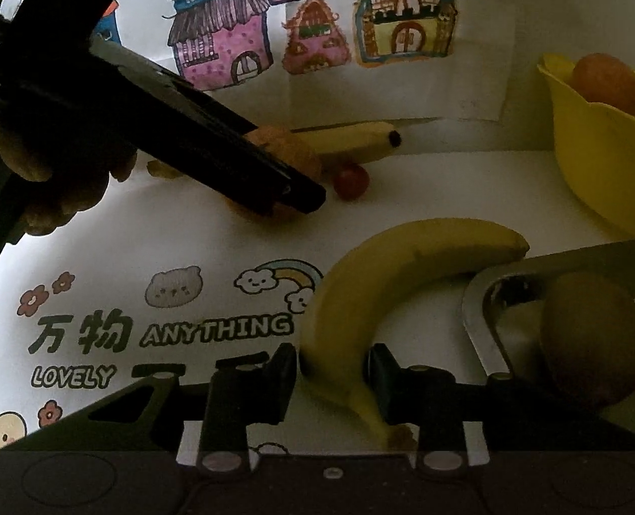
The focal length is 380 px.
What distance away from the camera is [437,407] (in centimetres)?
7.6

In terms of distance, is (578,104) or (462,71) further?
(462,71)

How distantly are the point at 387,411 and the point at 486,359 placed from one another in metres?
0.077

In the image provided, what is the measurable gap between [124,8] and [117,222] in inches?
6.84

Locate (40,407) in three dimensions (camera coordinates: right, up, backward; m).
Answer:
(-0.162, -0.085, -0.162)

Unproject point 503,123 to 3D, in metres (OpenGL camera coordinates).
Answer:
(0.170, 0.125, -0.301)

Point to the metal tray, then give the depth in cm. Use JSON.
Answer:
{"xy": [491, 288], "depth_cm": 18.3}

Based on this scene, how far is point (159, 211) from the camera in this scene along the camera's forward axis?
0.283 metres

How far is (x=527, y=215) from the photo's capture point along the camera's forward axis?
0.243m

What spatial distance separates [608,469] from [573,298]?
11.3cm

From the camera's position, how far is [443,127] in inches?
11.98

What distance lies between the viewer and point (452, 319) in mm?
187

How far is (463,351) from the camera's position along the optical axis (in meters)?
0.173

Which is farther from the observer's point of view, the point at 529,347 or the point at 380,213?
the point at 380,213

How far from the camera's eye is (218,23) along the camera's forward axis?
0.231m

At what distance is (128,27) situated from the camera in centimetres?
22.3

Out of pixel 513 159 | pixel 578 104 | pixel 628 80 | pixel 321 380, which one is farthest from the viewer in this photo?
pixel 513 159

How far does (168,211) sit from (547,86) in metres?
0.351
